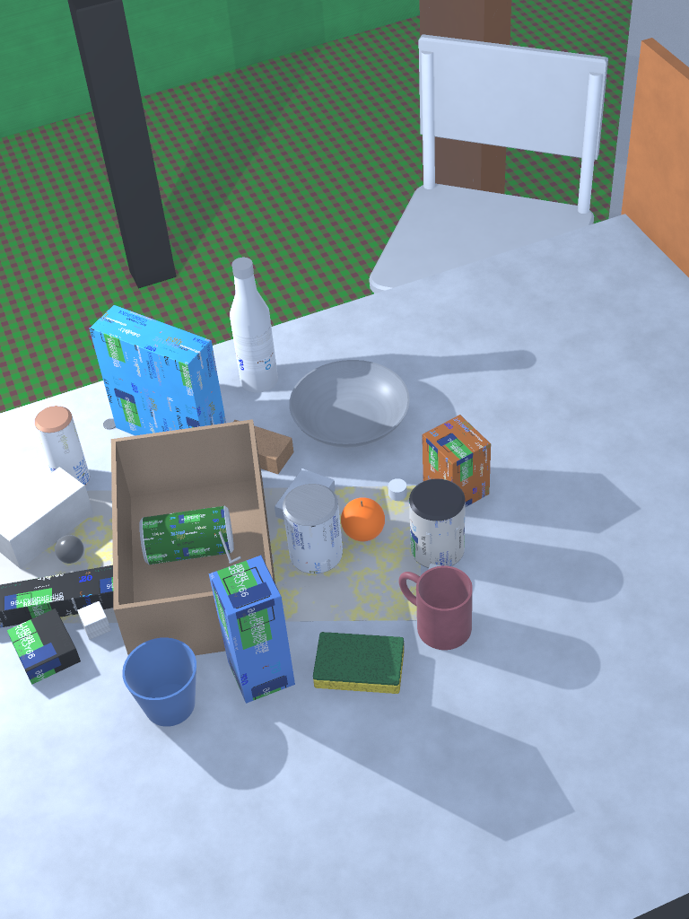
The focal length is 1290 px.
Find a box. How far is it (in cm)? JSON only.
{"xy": [458, 458], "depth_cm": 175.6}
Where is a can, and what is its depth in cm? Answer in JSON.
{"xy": [61, 441], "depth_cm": 182.0}
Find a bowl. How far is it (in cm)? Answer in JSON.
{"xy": [349, 403], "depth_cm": 198.8}
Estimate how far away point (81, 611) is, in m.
1.709
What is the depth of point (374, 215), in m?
3.844
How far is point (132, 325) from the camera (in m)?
1.837
